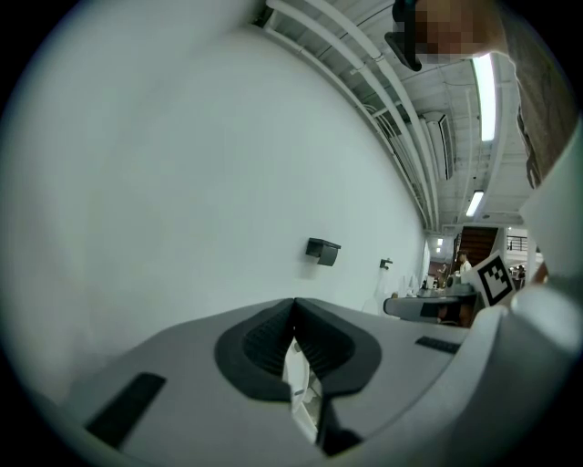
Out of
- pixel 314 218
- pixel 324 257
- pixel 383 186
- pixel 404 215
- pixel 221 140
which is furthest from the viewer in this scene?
pixel 404 215

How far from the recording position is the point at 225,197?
0.530 meters

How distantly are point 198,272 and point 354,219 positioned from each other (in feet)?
3.489

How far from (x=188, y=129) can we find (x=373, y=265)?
169.7cm

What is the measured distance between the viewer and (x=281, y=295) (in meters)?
0.691

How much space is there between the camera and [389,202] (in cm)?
146.4

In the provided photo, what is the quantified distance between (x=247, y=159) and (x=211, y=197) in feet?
0.774

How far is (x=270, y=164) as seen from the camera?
629mm

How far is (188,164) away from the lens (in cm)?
43.9

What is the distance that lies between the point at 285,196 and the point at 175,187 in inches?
19.21

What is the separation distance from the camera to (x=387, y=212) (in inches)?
56.18

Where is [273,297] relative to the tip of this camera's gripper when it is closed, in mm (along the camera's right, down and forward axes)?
(-90, 283, 555)

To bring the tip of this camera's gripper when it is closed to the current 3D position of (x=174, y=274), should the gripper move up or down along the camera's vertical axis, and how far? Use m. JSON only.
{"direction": "down", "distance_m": 0.108}

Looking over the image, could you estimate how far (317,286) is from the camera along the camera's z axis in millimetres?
829

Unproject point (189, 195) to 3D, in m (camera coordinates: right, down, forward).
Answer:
(-0.384, -0.141, 0.455)

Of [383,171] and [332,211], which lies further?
[383,171]

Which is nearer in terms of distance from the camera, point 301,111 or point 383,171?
point 301,111

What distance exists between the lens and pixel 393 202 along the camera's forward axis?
156.8 cm

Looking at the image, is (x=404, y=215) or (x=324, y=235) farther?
(x=404, y=215)

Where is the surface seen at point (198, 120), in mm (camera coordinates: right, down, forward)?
(-396, -482, 433)

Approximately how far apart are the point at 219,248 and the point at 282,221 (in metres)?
0.317

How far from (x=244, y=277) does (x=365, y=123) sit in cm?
186.3

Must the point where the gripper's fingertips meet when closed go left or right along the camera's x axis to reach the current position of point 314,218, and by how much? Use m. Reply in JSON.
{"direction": "right", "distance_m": 0.136}

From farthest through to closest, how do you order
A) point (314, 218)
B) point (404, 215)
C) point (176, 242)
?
point (404, 215) → point (314, 218) → point (176, 242)

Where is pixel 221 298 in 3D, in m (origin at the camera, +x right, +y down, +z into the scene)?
(-0.294, 0.288, 0.528)

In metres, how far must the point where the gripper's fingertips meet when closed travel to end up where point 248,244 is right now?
0.518

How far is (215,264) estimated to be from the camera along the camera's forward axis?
0.516 m
